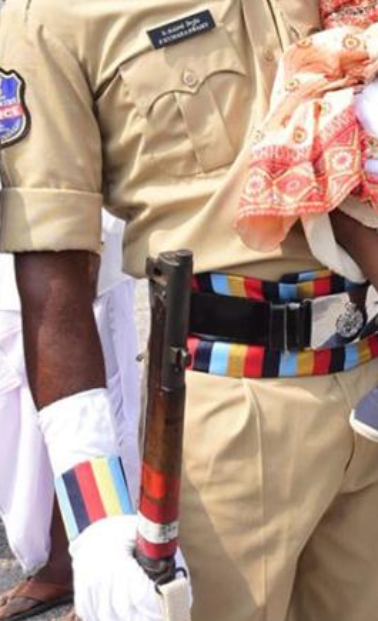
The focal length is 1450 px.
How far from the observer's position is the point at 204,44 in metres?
2.13

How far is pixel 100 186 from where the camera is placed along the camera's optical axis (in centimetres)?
217

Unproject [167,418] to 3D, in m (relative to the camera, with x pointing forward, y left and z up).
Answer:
(1.84, 0.03, -0.14)

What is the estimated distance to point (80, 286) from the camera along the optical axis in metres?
2.15

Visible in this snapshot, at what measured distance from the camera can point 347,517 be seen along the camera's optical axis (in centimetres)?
232

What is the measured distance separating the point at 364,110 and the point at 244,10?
24cm

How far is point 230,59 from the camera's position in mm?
2147

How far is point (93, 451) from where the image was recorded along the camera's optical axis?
2.07 meters

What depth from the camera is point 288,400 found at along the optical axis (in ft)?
7.10

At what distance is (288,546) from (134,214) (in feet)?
1.80

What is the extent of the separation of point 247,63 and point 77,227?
1.19 ft

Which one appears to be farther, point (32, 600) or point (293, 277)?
point (32, 600)

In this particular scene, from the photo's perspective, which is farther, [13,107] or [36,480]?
[36,480]

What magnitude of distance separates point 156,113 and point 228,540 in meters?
0.64

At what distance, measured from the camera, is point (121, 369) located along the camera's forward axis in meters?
4.25

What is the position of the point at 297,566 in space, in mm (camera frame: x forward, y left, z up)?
(2333, -172, -403)

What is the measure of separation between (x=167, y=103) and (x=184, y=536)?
641 millimetres

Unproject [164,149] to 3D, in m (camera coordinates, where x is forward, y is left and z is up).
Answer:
(2.14, 0.04, 0.24)

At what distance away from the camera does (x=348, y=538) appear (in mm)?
2314

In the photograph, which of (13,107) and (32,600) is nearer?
(13,107)

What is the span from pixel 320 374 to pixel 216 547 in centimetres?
30
